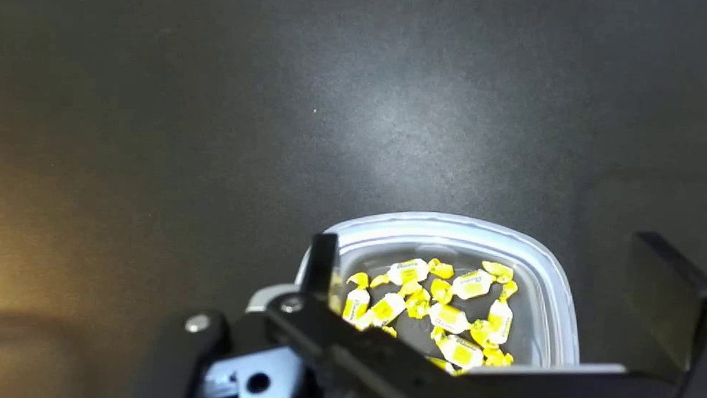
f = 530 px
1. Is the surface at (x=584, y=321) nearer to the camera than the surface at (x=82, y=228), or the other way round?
The surface at (x=584, y=321)
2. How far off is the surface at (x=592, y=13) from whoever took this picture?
~0.354 m
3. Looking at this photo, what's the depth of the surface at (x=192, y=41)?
~0.427 m
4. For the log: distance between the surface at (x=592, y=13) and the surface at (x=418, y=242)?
~0.198 m
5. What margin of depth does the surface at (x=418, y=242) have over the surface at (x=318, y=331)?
~0.224 m
